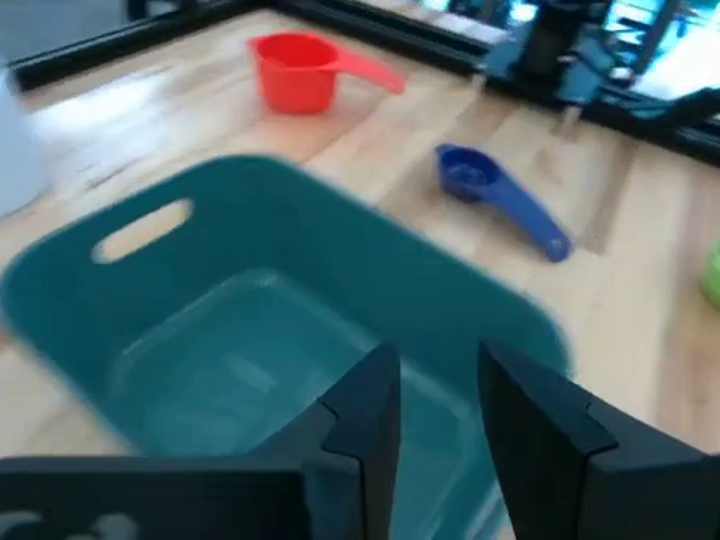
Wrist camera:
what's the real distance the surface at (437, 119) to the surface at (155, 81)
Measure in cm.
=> Close to 31.4 cm.
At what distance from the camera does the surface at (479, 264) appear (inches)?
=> Its depth is about 14.6 in.
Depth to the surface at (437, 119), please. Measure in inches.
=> Approximately 21.6 in.
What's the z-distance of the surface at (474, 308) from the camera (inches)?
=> The depth is 9.2 in.
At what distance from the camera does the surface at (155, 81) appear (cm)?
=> Approximately 54.8 cm.
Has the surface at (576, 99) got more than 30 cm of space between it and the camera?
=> Yes.
